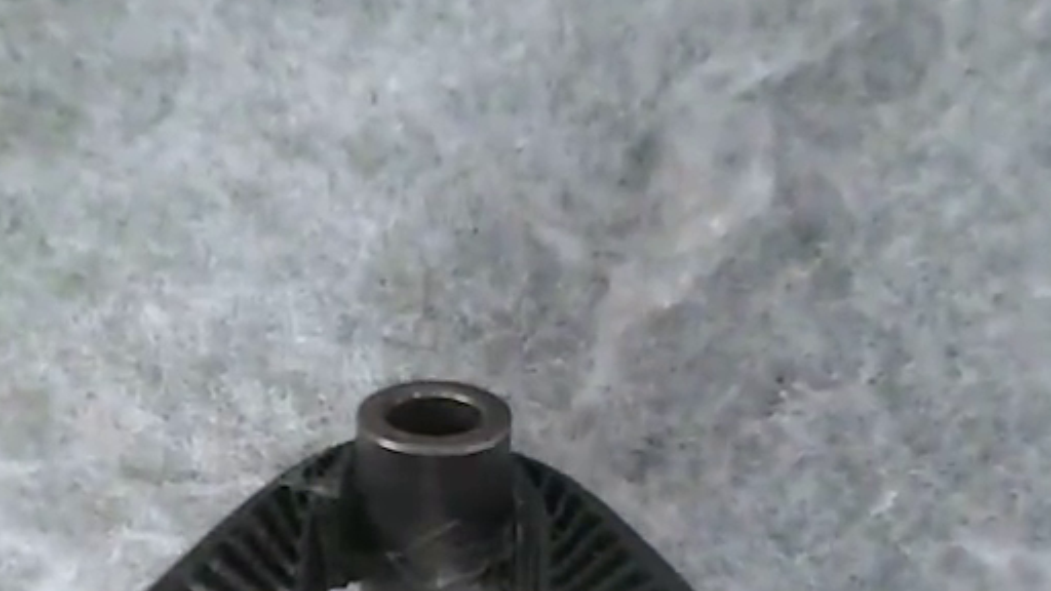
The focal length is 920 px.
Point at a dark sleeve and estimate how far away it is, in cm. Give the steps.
Position in the image: (432, 522)
Edge pixels: (341, 530), (513, 543)
Apparent span = sqrt((513 - 341)^2 + (543 - 530)^2) = 172 px
Physical span ≈ 2.1 cm
Distance = focal length * physical span / apparent span = 920 * 2.1 / 172 = 11.2 cm
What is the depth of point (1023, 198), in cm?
13.0
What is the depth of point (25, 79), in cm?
12.9
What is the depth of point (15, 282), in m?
0.134
